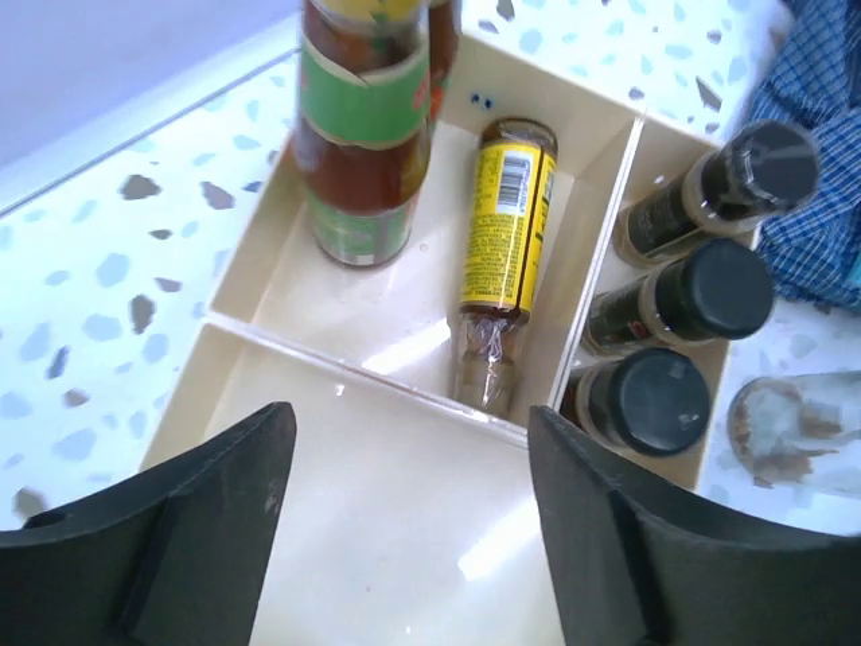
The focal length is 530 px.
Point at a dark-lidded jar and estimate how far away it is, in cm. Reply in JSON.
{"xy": [709, 295], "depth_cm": 20.4}
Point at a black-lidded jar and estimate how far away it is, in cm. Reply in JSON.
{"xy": [763, 174], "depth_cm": 21.5}
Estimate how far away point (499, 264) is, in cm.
26.3
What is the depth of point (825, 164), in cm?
29.2
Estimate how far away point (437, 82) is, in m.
0.221
